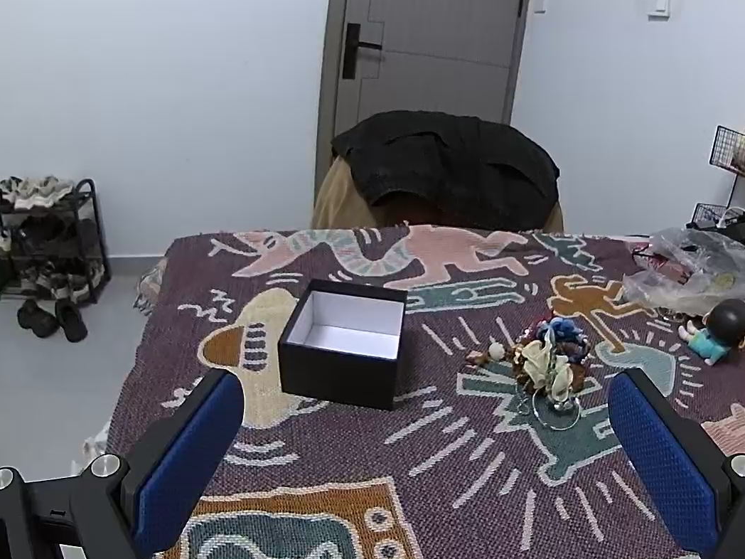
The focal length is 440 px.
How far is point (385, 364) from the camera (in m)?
0.346
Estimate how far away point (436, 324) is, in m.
0.500
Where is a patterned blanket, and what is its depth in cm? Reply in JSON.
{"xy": [437, 533], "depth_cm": 25.9}
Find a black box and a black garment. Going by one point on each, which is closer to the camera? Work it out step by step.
Black box: pixel (350, 357), depth ~ 34.5 cm
Black garment: pixel (484, 174), depth ~ 88.7 cm
Compare the depths: 34.5 < 88.7
Closer: black box
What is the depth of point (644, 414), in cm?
9.1
